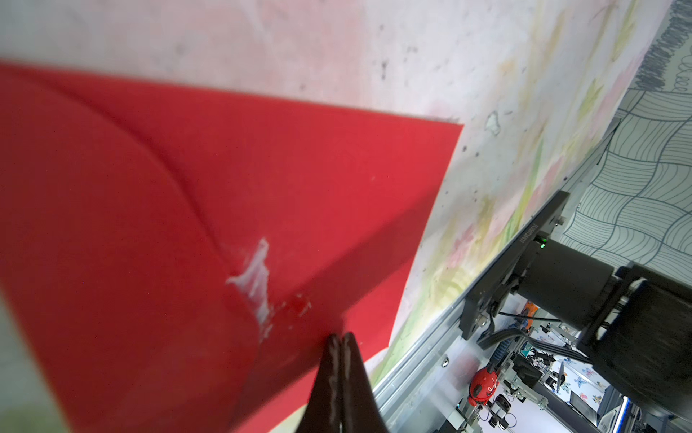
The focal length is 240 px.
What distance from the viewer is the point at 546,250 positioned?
232 millimetres

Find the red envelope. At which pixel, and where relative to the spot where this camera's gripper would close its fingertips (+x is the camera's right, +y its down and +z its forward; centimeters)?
[150, 224], offset (-3.2, -4.8, -5.5)

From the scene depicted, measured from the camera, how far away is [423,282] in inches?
5.24

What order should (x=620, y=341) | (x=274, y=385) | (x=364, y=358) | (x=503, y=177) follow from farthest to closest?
(x=620, y=341), (x=503, y=177), (x=364, y=358), (x=274, y=385)

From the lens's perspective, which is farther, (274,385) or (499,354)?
(499,354)

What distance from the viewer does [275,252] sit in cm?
5.9

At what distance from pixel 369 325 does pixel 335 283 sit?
0.04m

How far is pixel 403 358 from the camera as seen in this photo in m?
0.17

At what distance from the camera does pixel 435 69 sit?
0.07 meters

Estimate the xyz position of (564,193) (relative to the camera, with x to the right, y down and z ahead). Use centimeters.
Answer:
(26.0, -1.9, 28.3)

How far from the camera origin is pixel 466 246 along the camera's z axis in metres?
0.15

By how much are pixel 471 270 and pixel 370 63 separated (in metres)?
0.18

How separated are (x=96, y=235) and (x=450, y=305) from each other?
0.682 ft

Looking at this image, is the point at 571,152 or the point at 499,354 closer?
the point at 571,152

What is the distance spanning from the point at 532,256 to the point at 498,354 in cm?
47.4

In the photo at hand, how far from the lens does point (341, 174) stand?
2.47 inches

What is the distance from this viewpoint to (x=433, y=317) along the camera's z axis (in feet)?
0.57

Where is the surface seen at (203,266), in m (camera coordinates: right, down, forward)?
(-0.028, 0.010, 0.049)
